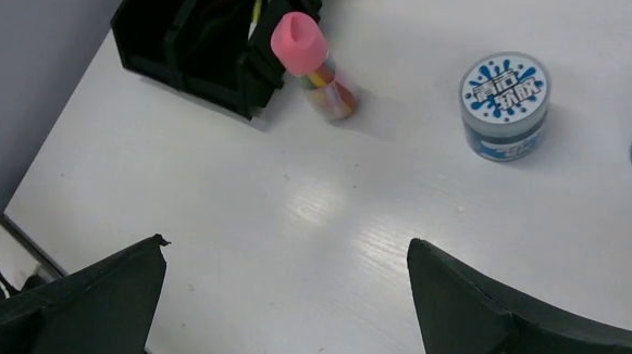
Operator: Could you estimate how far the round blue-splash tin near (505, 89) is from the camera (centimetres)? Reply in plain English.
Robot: Roughly 31.7 cm.
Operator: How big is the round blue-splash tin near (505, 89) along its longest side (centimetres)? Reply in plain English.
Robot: 8.7 cm.
